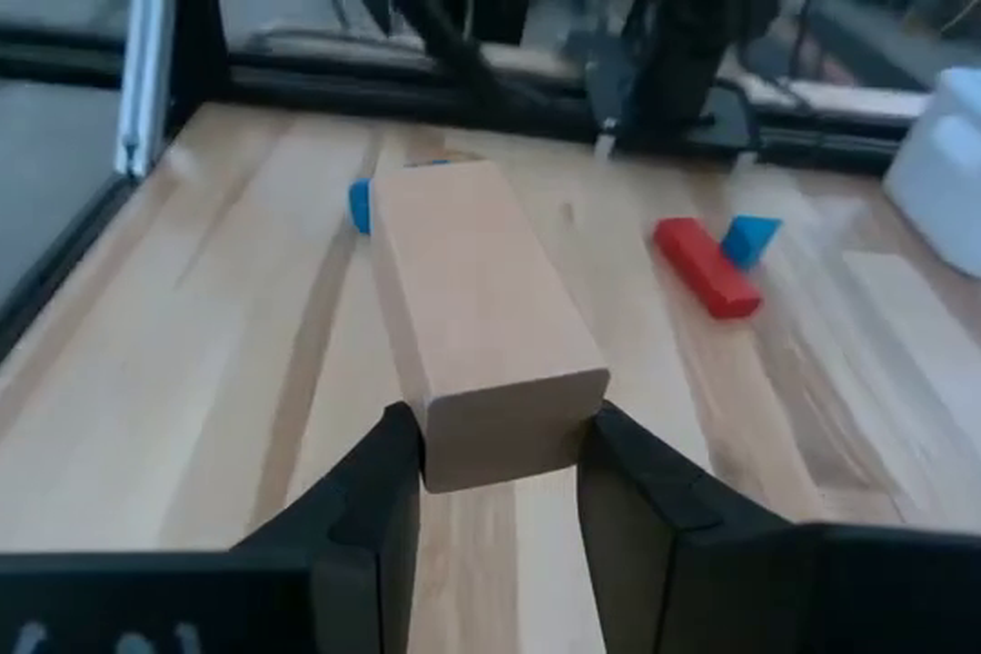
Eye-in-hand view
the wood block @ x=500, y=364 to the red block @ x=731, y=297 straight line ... 11 inches
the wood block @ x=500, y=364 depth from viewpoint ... 3 inches
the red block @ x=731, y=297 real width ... 1 inch
